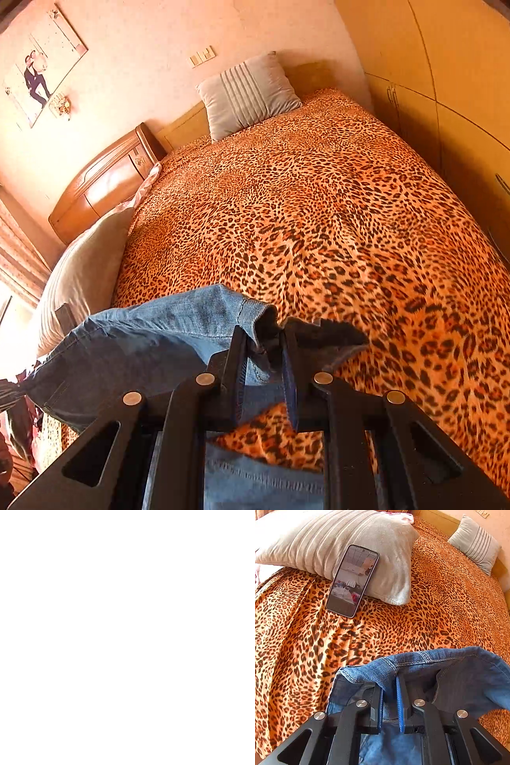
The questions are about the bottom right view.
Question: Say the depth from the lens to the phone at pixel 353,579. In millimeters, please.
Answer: 324mm

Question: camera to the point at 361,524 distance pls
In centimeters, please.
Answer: 30.0cm

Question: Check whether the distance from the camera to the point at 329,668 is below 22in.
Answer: yes

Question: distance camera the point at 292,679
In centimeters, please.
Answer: 27.0cm

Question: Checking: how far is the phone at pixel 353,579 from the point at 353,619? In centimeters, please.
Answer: 10.5cm

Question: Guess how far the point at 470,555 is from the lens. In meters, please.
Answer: 0.840m

